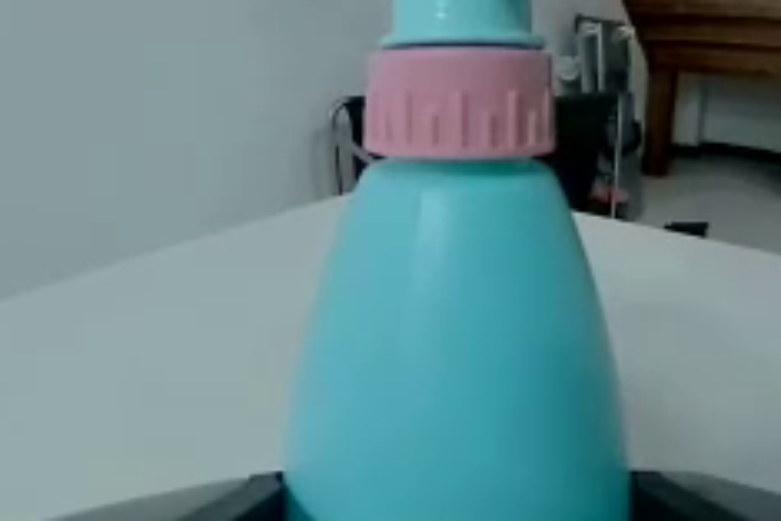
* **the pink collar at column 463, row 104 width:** 15 millimetres.
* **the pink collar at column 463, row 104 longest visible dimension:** 26 millimetres.
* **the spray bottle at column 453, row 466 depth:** 63 millimetres.
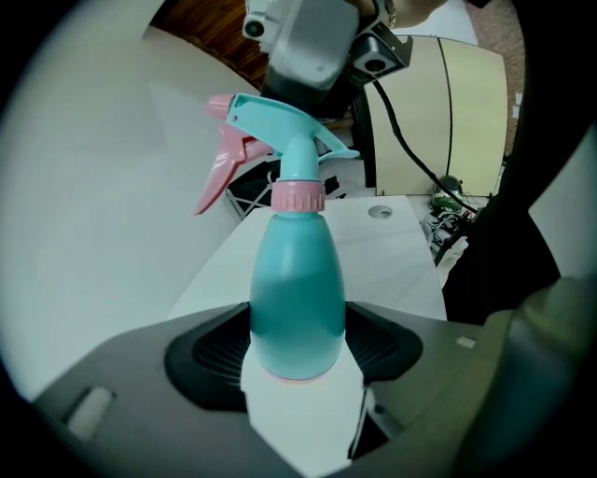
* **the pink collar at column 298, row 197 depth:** 65 millimetres.
